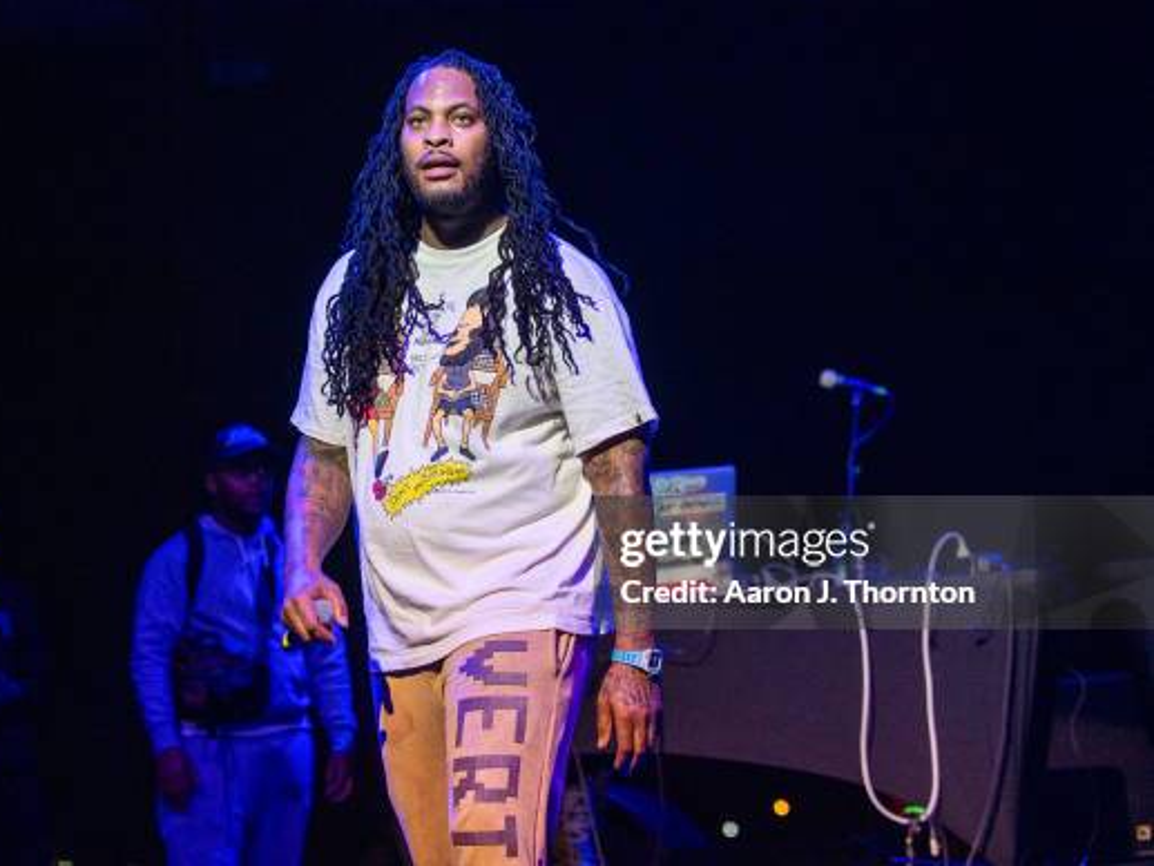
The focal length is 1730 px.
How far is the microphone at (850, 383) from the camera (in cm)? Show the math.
Edge pixels: (818, 380), (889, 391)
Actual size across the view ≈ 29.6 cm
Size in pixels = √((889 − 818)² + (391 − 380)²) = 72 px
Depth = focal length × actual size ÷ size in pixels = 1730 × 29.6 ÷ 72 = 711.2 cm
